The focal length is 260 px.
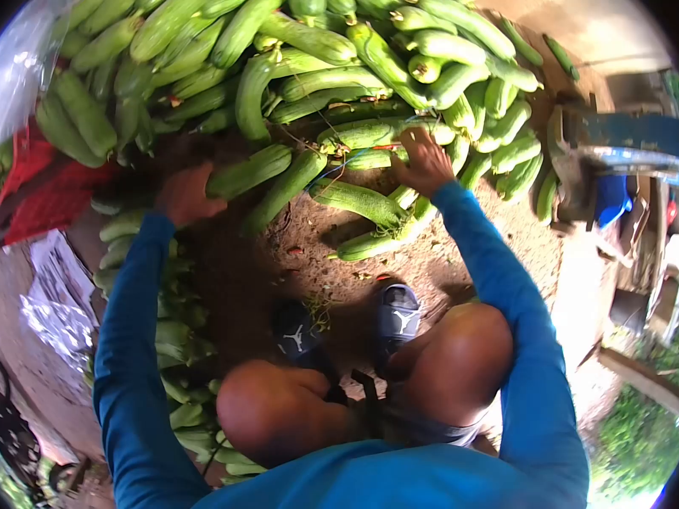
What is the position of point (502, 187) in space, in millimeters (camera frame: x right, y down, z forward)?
(429, -180, 570)

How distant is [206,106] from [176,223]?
0.847 ft

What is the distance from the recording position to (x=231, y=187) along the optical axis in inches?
17.13

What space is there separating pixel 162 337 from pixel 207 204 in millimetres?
312

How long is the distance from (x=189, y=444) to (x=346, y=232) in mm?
813

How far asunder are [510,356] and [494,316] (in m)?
0.06

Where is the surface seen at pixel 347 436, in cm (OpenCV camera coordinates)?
(1.5, 27.6, 32.6)

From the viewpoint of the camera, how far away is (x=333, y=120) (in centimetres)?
48.7

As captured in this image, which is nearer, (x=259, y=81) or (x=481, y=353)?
(x=481, y=353)

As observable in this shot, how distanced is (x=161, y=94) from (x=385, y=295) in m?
0.70

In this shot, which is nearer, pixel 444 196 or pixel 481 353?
pixel 481 353

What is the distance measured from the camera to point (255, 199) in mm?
522

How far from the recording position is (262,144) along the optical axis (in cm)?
49.4

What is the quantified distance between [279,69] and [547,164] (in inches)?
31.32

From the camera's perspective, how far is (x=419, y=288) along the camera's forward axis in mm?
677

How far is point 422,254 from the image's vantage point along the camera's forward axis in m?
0.65

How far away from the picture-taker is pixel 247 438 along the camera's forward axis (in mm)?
196

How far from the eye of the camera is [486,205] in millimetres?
638

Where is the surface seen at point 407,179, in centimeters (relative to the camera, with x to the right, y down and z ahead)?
(11.1, -12.3, 40.1)

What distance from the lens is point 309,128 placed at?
524 mm
